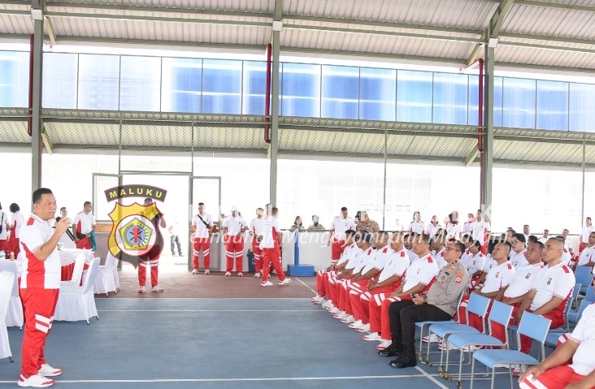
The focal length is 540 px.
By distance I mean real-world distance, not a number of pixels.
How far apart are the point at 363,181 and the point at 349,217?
1151mm

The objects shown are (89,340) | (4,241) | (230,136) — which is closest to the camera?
(89,340)

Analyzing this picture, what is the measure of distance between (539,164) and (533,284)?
471 inches

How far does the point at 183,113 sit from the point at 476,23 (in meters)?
8.12

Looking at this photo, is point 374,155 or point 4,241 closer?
point 4,241

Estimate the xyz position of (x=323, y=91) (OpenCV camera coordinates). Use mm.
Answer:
(704, -2798, 14830)

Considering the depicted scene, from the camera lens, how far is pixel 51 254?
4653mm

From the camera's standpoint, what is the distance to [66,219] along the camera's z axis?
16.9 feet

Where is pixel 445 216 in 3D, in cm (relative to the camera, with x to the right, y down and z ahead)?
(408, 62, 1475)

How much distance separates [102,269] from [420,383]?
6.70m

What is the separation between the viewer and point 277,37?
13.9m

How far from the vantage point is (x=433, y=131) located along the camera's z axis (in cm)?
1465

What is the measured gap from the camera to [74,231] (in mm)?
11948

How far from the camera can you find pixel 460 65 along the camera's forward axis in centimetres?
1548

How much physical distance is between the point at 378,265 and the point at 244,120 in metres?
7.68

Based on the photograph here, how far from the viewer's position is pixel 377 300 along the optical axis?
643 centimetres

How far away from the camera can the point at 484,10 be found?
46.8ft

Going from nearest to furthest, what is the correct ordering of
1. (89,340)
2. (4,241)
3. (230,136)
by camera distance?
1. (89,340)
2. (4,241)
3. (230,136)

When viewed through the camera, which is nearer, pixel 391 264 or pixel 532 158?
pixel 391 264

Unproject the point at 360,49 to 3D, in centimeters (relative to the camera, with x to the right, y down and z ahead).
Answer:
(175, -399, 1511)

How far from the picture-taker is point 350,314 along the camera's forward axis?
7629 mm

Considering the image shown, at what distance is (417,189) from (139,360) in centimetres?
1074

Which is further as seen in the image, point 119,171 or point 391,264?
point 119,171
